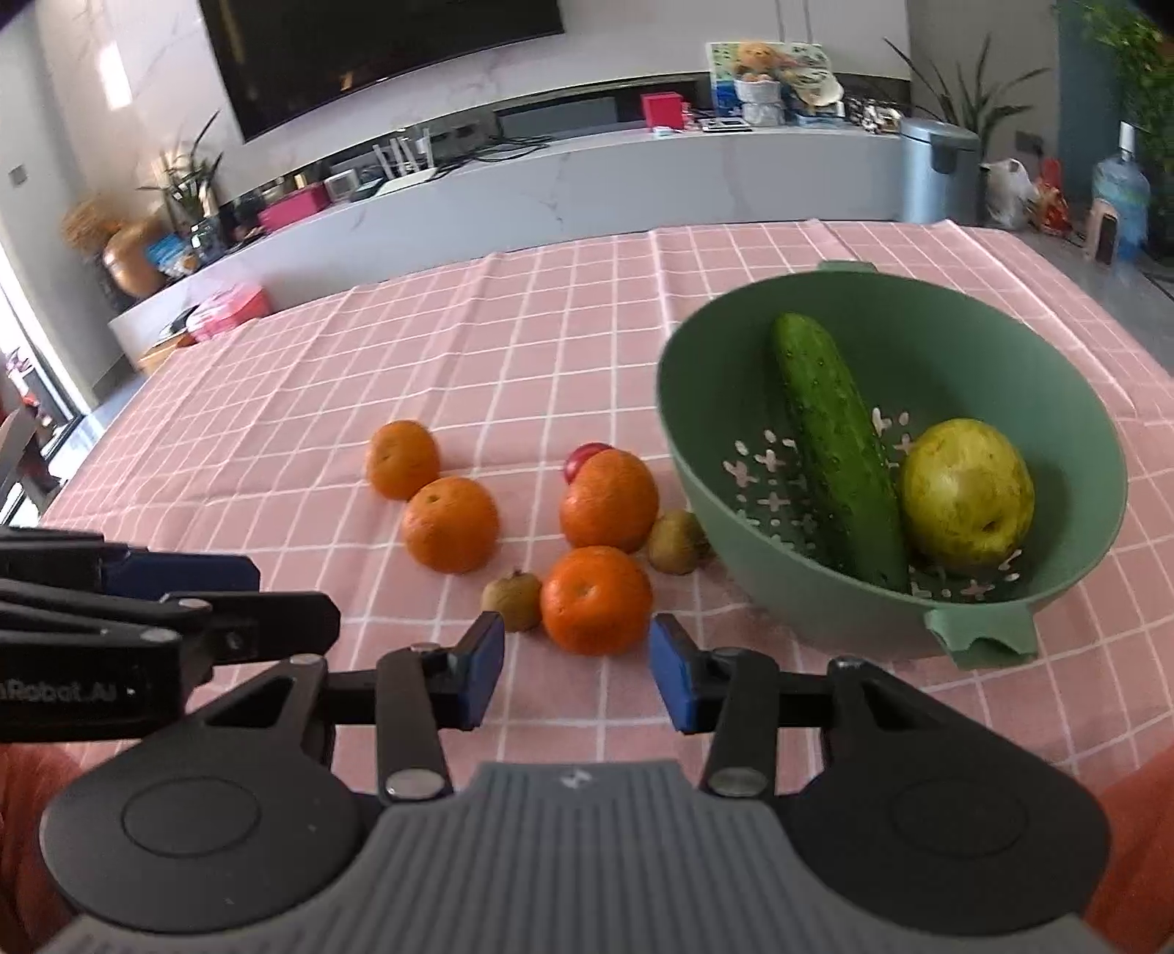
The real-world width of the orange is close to 0.043 m.
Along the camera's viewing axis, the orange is 0.195 m out.
